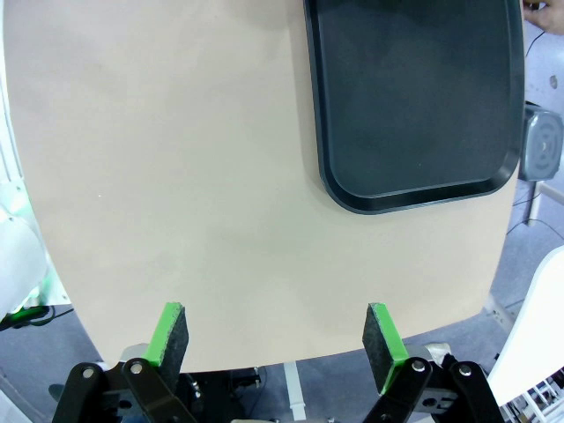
The distance from the camera to pixel column 131, row 113 is 259 mm.
In camera coordinates, the tray located at column 415, row 97 has a depth of 282 mm.
With pixel column 131, row 208 set to zero depth, pixel column 530, row 265 sits at 1332 mm.
Pixel column 76, row 324 is at a depth of 1407 mm.
